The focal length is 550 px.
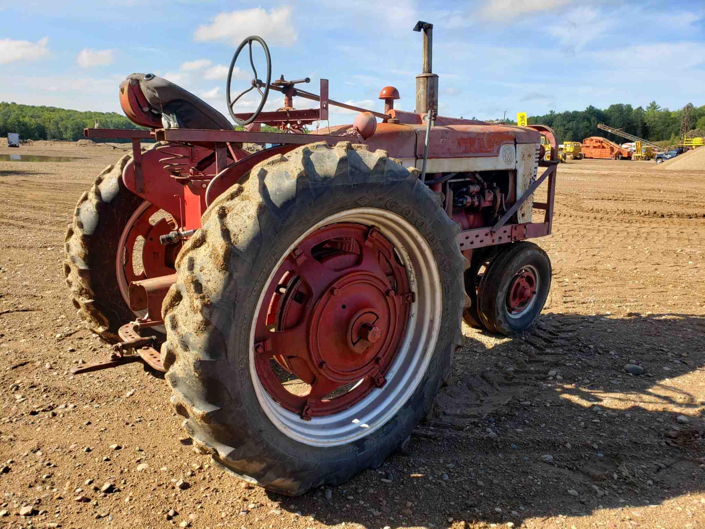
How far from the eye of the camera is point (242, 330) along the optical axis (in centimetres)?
207

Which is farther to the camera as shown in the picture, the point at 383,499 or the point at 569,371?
the point at 569,371

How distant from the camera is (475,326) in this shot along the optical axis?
15.6 feet

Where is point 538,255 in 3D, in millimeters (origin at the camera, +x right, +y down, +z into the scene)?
(1575, -77, 4672)

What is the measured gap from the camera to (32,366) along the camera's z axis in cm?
382

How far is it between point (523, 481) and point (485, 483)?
0.18 m

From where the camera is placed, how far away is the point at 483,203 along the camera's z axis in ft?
14.4

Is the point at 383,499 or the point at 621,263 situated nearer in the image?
the point at 383,499

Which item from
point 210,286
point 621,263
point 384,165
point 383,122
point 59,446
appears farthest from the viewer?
point 621,263

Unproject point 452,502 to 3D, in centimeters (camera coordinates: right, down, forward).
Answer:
(45, 108, 249)

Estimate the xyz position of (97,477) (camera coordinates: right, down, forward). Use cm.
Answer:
(-123, 103, 266)

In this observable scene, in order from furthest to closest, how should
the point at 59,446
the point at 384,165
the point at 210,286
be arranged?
1. the point at 59,446
2. the point at 384,165
3. the point at 210,286

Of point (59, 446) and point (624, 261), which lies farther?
point (624, 261)

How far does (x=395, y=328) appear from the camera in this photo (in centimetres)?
290

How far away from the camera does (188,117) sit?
2912 millimetres

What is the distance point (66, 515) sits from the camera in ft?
7.88

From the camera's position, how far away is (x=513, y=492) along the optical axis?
8.38 feet

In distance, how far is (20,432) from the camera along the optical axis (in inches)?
120

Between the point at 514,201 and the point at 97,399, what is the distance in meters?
3.45

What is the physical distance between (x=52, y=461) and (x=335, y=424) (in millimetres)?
1447

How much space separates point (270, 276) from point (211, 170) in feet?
4.72

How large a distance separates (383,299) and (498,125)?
96.1 inches

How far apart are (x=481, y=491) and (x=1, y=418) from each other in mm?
2693
